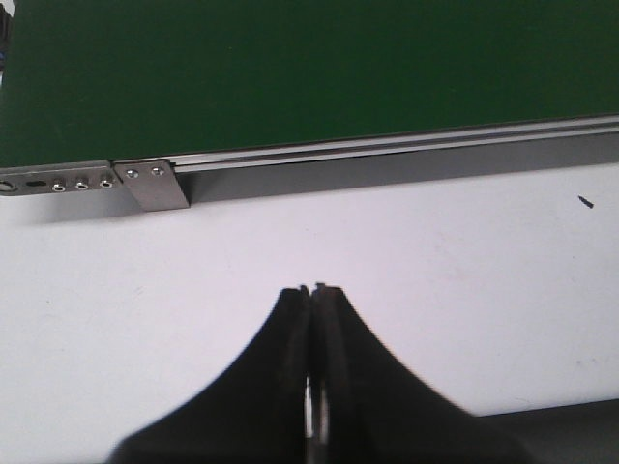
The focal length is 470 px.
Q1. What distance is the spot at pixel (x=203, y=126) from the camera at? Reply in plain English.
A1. Along the camera's viewing axis, the spot at pixel (x=203, y=126) is 12.1 inches out.

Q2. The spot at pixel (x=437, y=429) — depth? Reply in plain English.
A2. The range from the camera to the spot at pixel (x=437, y=429) is 2.5 inches.

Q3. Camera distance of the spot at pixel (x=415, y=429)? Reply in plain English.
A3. The spot at pixel (x=415, y=429) appears at a camera distance of 2.4 inches.

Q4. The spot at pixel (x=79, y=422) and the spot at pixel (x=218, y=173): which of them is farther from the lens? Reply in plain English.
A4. Between the spot at pixel (x=79, y=422) and the spot at pixel (x=218, y=173), the object deeper in the scene is the spot at pixel (x=218, y=173).

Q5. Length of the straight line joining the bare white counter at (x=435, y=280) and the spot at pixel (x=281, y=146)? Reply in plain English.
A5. The estimated distance from the spot at pixel (x=281, y=146) to the bare white counter at (x=435, y=280) is 5.7 inches.

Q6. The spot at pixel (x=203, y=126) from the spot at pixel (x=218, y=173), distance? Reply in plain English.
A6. A string stretched from the spot at pixel (x=203, y=126) to the spot at pixel (x=218, y=173) would measure 2.6 inches.

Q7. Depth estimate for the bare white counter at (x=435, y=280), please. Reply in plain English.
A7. Relative to the camera, the bare white counter at (x=435, y=280) sits at a depth of 13.3 inches.

